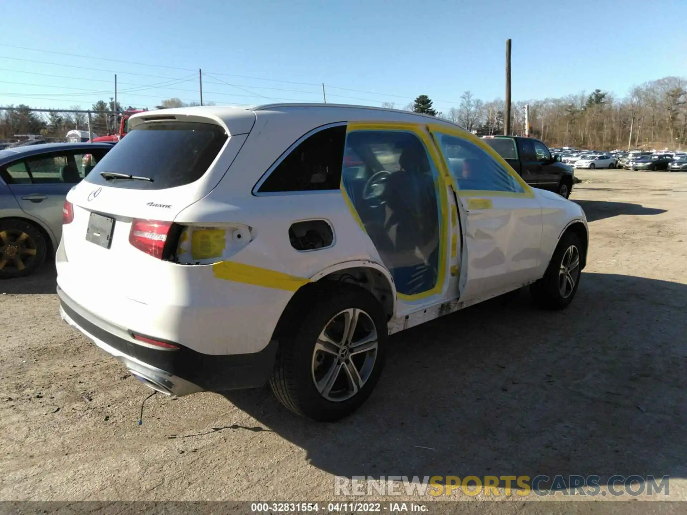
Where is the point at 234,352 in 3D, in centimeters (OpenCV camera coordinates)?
(-53, 47, 253)

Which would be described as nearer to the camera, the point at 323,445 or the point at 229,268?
the point at 229,268

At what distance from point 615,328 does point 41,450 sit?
4624mm

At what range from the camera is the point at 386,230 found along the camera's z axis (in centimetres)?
372

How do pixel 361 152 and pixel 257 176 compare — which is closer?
pixel 257 176

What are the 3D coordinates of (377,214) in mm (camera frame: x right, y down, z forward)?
(247, -314, 3707)

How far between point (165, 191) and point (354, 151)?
128 centimetres

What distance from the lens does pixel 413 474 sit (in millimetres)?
2631

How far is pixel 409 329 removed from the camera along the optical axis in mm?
4754

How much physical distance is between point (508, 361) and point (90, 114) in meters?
16.4

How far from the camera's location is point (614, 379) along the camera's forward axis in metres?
3.71

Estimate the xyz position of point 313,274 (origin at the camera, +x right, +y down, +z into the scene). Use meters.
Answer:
(-0.16, 0.09, 2.75)

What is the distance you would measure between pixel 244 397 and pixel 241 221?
4.74 feet

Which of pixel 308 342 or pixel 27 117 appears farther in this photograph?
pixel 27 117

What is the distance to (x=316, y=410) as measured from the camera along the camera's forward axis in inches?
114

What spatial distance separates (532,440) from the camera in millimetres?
2938

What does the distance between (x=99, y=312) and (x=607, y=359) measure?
12.0 ft

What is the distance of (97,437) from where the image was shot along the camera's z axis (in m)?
2.90

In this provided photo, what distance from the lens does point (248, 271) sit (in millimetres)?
2480

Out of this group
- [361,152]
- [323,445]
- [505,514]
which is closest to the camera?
[505,514]

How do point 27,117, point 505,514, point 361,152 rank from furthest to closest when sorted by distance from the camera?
point 27,117 → point 361,152 → point 505,514

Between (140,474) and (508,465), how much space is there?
190 cm

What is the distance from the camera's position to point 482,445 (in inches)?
114
